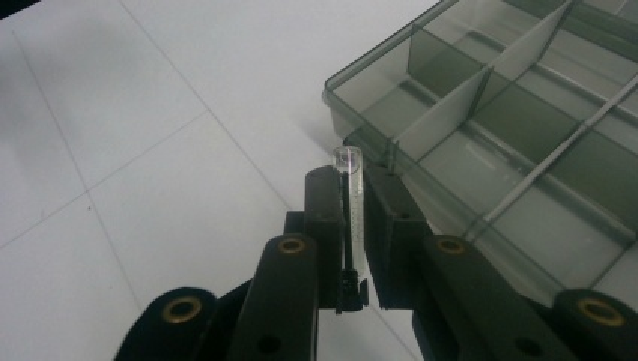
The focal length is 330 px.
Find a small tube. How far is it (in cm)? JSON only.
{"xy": [346, 154], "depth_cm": 9.6}
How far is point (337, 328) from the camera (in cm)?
15.1
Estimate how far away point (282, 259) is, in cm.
6.8
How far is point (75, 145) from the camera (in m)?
0.226
